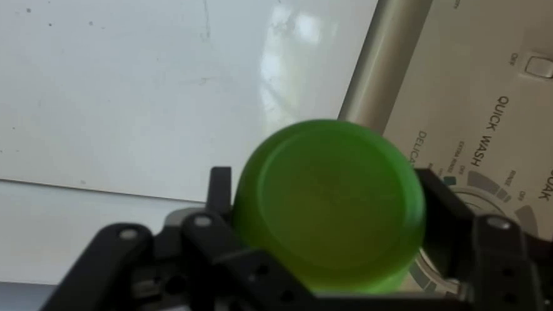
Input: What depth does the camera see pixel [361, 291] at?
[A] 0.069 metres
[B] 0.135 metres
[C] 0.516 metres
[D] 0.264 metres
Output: B
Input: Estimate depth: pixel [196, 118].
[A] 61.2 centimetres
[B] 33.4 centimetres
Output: B
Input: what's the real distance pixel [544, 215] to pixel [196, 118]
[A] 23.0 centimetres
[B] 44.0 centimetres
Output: A
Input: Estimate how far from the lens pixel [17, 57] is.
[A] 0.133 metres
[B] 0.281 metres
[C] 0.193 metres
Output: B
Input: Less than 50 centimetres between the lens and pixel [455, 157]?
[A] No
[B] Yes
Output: B
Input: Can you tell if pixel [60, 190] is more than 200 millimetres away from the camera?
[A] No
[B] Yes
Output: B
